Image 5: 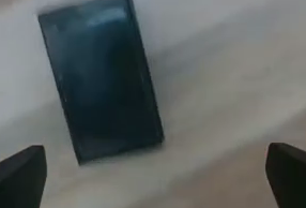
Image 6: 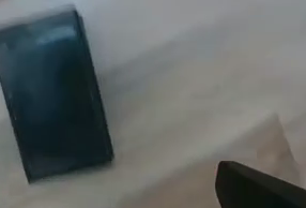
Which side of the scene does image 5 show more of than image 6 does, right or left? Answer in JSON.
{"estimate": "left"}
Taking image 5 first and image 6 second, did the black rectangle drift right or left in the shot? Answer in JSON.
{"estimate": "left"}
